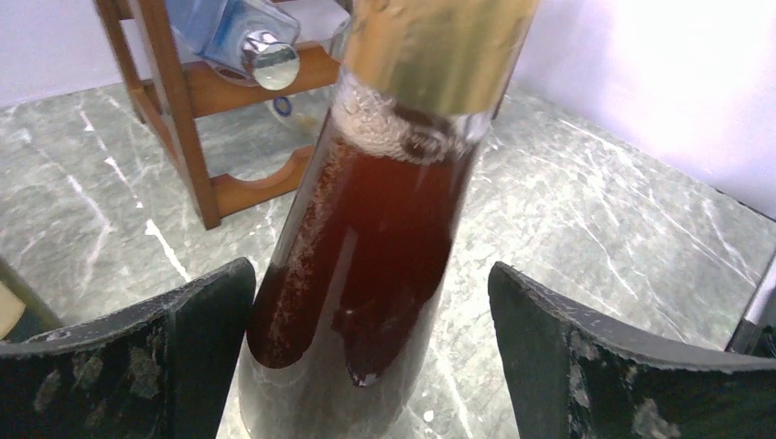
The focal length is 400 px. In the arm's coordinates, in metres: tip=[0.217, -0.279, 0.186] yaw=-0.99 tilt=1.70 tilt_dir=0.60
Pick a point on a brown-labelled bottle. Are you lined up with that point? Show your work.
Brown-labelled bottle: pixel (340, 326)
Where the gripper would land, going straight down: (343, 432)
Error right in the picture ≈ -0.009 m
Error up in the picture ≈ -0.039 m (as if seen from straight overhead; perspective puts the point's pixel above the landing spot)
Picture right, in the arm's axes = (cos(yaw), sin(yaw)) = (cos(-0.99), sin(-0.99)) = (0.549, -0.836)
Picture up, in the arm's axes = (-sin(yaw), cos(yaw)) = (0.836, 0.549)
Move = error right × picture right + error up × picture up = -0.009 × (0.549, -0.836) + (-0.039) × (0.836, 0.549) = (-0.038, -0.014) m
Goal = tip + move = (0.217, -0.279) + (-0.038, -0.014) = (0.179, -0.293) m
Distance to move = √((-0.038)² + (-0.014)²) = 0.040 m
Lined up (within 0.02 m)? 0.040 ≥ 0.02, so no
